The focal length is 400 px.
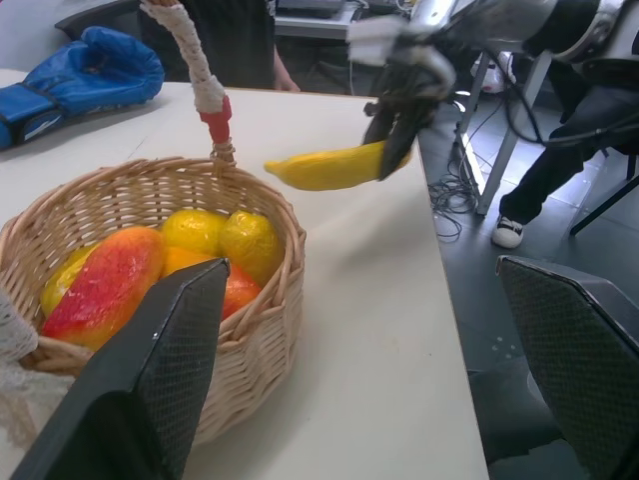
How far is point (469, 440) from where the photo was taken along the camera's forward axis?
0.830 ft

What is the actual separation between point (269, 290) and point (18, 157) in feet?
1.640

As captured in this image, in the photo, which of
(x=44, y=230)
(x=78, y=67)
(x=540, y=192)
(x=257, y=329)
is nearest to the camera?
(x=257, y=329)

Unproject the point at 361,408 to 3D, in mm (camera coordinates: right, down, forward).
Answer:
(29, 114, 265)

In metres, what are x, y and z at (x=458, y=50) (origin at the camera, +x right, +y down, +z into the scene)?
(0.114, -0.155, 0.317)

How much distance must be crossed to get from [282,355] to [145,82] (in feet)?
1.858

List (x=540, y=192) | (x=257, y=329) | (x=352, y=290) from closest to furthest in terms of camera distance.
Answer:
(x=257, y=329) < (x=352, y=290) < (x=540, y=192)

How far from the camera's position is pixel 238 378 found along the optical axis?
0.208 m

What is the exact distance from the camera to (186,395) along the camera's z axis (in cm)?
7.0

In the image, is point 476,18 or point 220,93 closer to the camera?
point 220,93

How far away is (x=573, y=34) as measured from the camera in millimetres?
323

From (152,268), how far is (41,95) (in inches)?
18.24

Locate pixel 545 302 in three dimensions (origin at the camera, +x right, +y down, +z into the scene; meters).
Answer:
(0.048, 0.013, 0.082)

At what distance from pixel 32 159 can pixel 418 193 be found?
1.631 ft

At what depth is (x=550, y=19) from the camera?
315 mm

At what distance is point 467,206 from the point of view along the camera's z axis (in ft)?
5.018

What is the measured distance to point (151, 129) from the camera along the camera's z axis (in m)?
0.585

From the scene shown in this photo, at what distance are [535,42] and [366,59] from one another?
145 mm

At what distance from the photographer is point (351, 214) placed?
1.411 ft

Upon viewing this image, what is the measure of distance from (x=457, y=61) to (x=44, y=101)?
52.8 cm

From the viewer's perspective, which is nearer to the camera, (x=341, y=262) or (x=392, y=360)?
(x=392, y=360)

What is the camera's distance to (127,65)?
613 mm

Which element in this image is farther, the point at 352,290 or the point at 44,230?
the point at 352,290
